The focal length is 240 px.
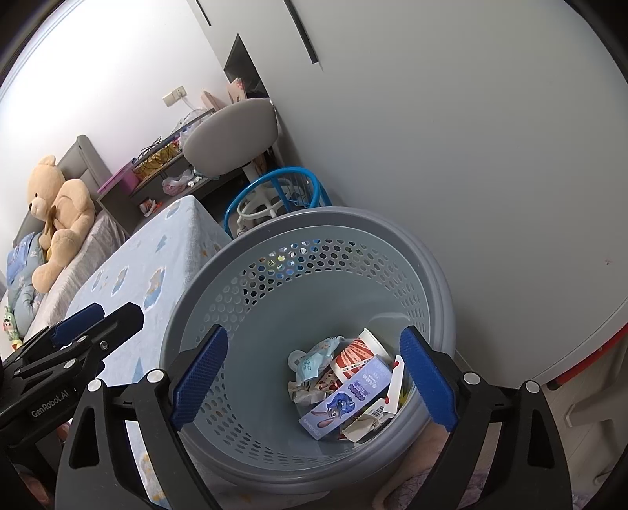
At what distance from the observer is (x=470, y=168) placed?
0.20 m

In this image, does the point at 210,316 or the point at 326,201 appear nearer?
the point at 210,316

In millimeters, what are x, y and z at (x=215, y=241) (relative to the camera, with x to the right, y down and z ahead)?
(-214, -45, 490)

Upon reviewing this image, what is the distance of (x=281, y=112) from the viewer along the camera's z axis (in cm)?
71.6

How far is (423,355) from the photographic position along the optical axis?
9.0cm

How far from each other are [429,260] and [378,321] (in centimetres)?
17.6

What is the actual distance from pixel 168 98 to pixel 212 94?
34.2 centimetres

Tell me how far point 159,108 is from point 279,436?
197.3cm

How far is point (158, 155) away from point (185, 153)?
92.4 cm

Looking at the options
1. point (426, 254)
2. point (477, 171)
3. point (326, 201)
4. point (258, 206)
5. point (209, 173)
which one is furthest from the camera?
point (258, 206)

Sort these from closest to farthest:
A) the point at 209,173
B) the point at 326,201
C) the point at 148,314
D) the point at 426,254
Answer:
the point at 426,254
the point at 148,314
the point at 326,201
the point at 209,173

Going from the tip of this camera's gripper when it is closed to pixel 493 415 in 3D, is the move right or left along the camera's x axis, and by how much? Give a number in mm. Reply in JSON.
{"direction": "right", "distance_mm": 59}

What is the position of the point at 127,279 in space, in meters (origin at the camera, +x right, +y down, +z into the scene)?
(-0.397, 0.036, 0.398)

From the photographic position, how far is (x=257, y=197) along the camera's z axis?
106.5 centimetres

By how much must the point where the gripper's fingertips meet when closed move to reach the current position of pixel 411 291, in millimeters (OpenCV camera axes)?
(84, -11, 71)

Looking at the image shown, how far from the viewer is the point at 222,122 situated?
0.65 m

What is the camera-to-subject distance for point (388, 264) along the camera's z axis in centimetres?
22.5

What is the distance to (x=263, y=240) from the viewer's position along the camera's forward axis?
27.6cm

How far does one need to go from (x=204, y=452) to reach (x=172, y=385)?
0.341 ft

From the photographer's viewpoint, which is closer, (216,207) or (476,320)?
(476,320)

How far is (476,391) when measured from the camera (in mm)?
61

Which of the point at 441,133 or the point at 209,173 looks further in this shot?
the point at 209,173

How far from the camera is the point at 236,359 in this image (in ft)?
0.94

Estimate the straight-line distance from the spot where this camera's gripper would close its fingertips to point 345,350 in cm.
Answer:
24.8

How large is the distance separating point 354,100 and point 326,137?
208 mm

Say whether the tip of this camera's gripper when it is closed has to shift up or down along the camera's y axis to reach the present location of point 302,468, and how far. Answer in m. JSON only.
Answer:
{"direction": "down", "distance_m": 0.091}

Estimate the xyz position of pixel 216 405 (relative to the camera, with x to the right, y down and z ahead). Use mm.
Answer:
(-101, 148, 204)
